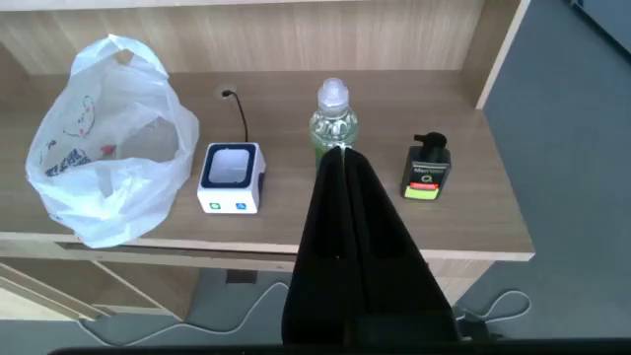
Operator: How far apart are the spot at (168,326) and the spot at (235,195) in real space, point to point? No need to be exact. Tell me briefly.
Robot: ~825 mm
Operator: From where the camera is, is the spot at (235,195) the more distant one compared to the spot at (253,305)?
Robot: no
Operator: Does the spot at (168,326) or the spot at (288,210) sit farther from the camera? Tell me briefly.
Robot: The farther one is the spot at (168,326).
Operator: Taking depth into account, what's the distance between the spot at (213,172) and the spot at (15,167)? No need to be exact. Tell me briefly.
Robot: Best guess: 447 mm.
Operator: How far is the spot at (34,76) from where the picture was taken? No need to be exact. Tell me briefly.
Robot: 840 mm.
